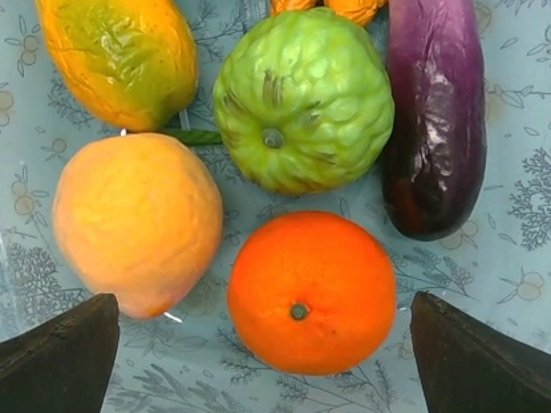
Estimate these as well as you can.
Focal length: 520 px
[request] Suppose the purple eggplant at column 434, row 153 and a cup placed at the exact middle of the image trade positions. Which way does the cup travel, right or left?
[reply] Right
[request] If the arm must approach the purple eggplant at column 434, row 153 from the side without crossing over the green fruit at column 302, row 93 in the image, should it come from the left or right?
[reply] Right
